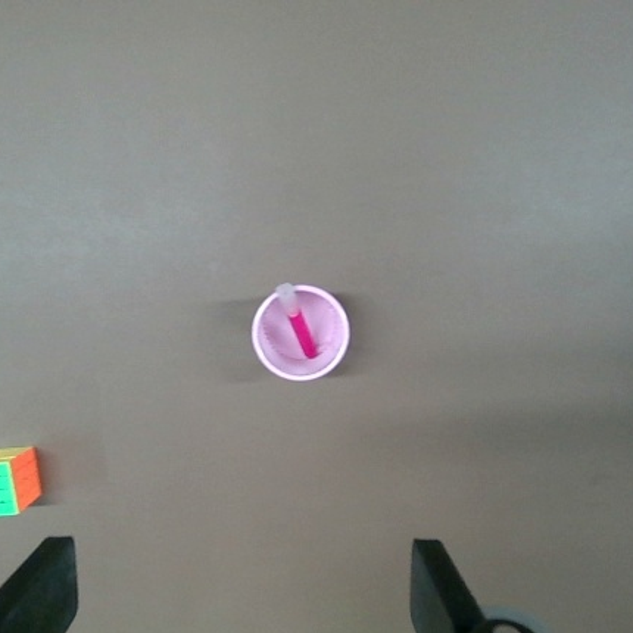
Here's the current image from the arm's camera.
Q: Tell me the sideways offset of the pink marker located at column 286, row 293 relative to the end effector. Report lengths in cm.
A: In the left-right direction, the pink marker located at column 286, row 293 is displaced from the claw by 1.6 centimeters to the right.
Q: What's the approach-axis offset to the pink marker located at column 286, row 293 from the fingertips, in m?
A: Along where the gripper points, the separation between its tips and the pink marker located at column 286, row 293 is 0.376 meters.
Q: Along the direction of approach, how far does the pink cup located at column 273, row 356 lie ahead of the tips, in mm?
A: The pink cup located at column 273, row 356 lies ahead of the gripper tips, along the gripper axis, by 423 millimeters.
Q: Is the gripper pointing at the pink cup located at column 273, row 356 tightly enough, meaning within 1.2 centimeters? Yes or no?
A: no
